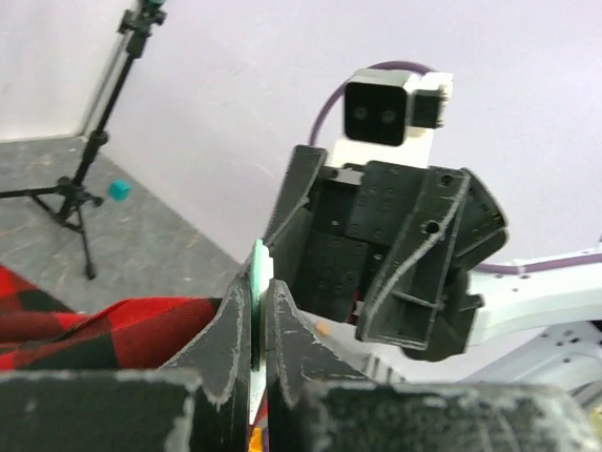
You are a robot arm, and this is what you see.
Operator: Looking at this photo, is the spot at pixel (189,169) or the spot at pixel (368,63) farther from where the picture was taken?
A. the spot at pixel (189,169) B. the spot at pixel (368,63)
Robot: A
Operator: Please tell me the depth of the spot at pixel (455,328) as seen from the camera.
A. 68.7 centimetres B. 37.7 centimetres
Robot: B
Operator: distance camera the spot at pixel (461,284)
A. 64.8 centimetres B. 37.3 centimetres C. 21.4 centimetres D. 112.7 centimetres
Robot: B
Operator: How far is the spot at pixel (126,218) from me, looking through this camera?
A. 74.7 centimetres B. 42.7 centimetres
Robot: A
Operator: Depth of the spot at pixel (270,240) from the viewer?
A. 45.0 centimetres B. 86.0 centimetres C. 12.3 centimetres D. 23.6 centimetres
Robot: D
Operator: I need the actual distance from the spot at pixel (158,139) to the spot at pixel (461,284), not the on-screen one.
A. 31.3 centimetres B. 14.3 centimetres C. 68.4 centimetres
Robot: C
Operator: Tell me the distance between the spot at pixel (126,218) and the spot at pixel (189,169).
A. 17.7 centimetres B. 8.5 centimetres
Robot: A
